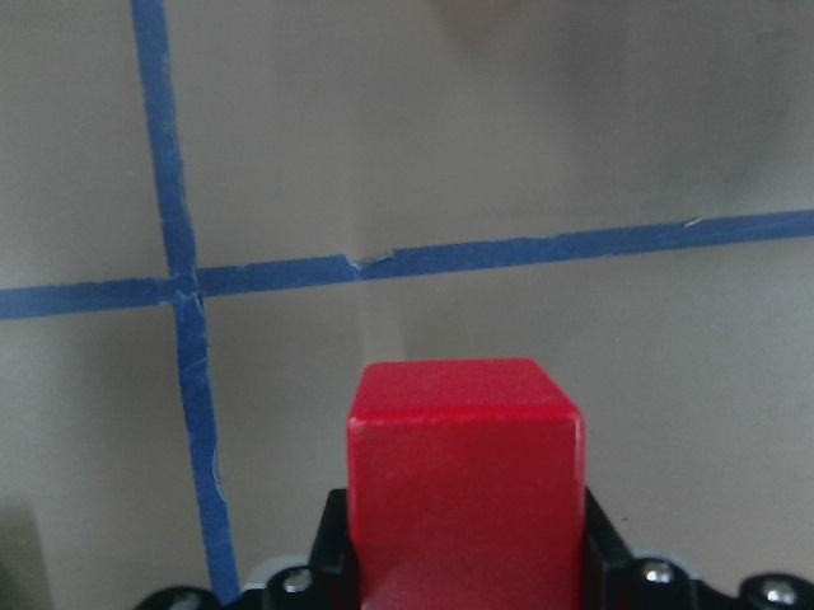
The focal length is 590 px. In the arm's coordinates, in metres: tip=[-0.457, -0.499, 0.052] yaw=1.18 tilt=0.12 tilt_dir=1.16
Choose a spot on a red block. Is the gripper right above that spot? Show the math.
Red block: pixel (466, 483)
Going straight down, the gripper lands at: (456, 518)
Offset right in the picture ≈ -0.005 m
Offset up in the picture ≈ 0.024 m
Picture right, in the arm's axes = (cos(yaw), sin(yaw)) = (cos(1.18), sin(1.18)) = (0.381, 0.925)
Picture up, in the arm's axes = (-sin(yaw), cos(yaw)) = (-0.925, 0.381)
Move = offset right * picture right + offset up * picture up = -0.005 * (0.381, 0.925) + 0.024 * (-0.925, 0.381) = (-0.024, 0.005) m
Target = tip + move = (-0.457, -0.499) + (-0.024, 0.005) = (-0.481, -0.494) m
Distance to move = sqrt((-0.024)^2 + 0.005^2) = 0.025 m
Lined up (within 0.02 m)? 0.025 >= 0.02, so no
